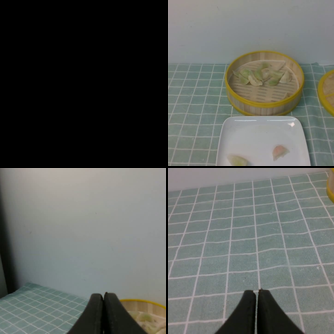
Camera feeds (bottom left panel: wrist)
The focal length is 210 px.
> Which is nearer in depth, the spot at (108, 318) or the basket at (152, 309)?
spot at (108, 318)
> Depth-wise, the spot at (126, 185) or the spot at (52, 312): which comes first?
spot at (126, 185)
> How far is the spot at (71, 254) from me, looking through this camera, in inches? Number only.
34.7
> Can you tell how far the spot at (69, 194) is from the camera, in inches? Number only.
31.9
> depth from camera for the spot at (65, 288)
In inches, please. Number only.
37.9
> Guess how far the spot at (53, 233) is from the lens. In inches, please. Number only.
36.4
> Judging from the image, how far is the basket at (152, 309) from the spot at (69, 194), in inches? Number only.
20.2
